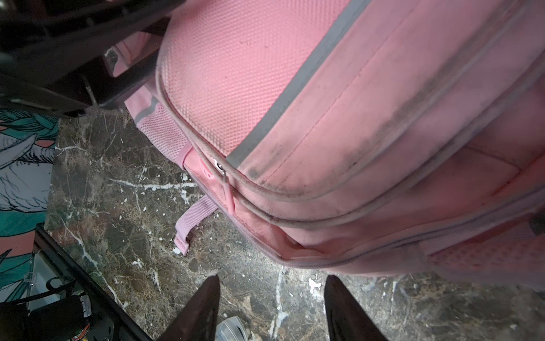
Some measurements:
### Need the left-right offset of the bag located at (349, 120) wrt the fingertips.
4.1 cm right.

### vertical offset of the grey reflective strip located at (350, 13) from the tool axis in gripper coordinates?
11.2 cm up.

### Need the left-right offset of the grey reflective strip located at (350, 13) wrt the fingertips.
4.1 cm right.

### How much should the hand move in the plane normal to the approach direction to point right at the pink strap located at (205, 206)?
7.6 cm left; 4.7 cm down.

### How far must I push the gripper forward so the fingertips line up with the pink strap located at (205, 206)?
13.0 cm.

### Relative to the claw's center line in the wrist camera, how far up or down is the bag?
6.8 cm up.

